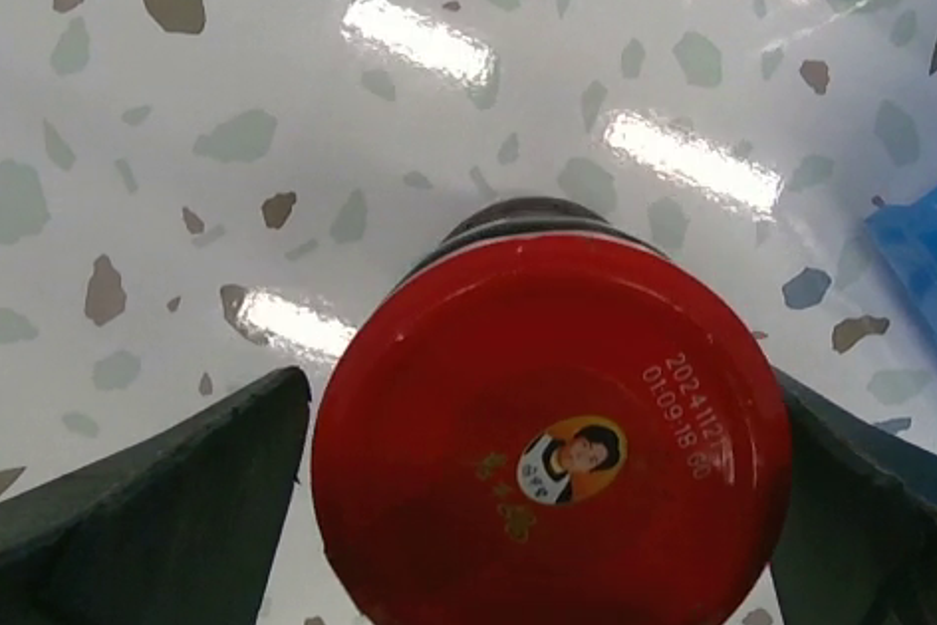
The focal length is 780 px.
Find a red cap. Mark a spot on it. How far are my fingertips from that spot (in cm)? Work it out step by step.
Where the fingertips would meet: pixel (523, 378), depth ≈ 14.8 cm
Red cap: pixel (550, 453), depth ≈ 10.3 cm
Forward = object depth − fingertip depth = 10.3 − 14.8 = -4.5 cm
Right of the fingertips ≈ 0.6 cm
Down from the fingertips ≈ 0.3 cm
Straight-line distance = √(forward² + right² + down²) = √((-4.5)² + 0.6² + 0.3²) = 4.5 cm
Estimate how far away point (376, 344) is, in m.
0.100
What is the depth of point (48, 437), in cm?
23.2
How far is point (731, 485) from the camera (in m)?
0.105
